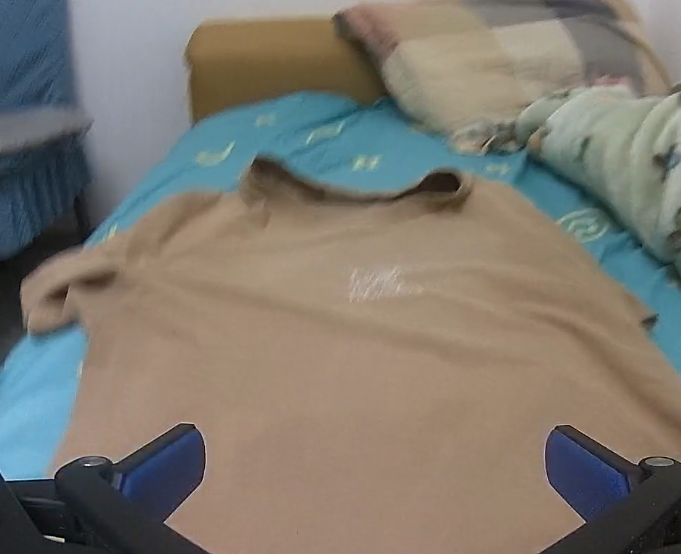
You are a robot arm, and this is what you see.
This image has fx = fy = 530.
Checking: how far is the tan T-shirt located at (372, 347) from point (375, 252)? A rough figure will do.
Around 15 centimetres.

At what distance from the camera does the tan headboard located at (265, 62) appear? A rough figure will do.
About 101 centimetres from the camera.

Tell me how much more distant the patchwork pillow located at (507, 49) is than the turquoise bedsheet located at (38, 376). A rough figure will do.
51 centimetres.

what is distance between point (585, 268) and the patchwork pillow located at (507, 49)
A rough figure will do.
Looks like 61 centimetres.

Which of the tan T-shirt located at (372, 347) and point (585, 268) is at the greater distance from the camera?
point (585, 268)

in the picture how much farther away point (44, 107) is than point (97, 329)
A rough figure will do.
It's 70 centimetres farther away.

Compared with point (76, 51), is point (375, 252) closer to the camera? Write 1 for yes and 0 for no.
1

